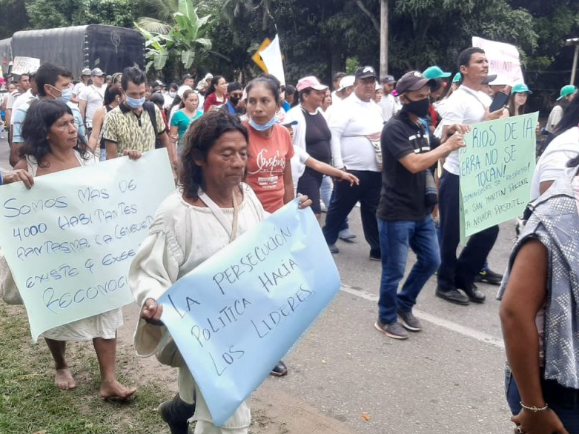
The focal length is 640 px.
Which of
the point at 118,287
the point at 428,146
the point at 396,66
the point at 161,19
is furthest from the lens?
the point at 161,19

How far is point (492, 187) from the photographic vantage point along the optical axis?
4.97 metres

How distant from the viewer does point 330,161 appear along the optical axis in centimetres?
686

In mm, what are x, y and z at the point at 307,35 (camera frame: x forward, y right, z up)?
(20594, 567, 5776)

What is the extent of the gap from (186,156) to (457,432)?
6.69 ft

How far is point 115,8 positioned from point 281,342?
1167 inches

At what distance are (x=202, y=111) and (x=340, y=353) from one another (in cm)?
618

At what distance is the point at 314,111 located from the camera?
6.84 meters

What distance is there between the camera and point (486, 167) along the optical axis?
4.89 meters

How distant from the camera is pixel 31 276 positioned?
342 centimetres

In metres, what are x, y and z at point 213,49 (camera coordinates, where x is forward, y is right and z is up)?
(25.20, -2.97, 6.52)

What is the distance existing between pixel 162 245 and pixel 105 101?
545 centimetres

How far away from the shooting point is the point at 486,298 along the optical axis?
17.7 feet

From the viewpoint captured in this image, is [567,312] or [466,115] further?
[466,115]

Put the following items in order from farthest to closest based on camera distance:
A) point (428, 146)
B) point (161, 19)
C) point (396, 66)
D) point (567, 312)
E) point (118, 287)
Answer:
point (161, 19), point (396, 66), point (428, 146), point (118, 287), point (567, 312)

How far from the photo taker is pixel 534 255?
1803 millimetres

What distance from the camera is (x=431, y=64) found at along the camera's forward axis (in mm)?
17063

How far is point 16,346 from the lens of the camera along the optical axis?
4.37m

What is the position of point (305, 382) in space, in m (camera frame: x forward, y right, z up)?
(3.93, 0.10, -1.02)

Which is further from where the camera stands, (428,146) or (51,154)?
(428,146)

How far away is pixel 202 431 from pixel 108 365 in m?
1.38

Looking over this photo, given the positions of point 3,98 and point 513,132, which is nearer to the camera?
point 513,132

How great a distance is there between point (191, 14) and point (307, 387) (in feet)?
72.9
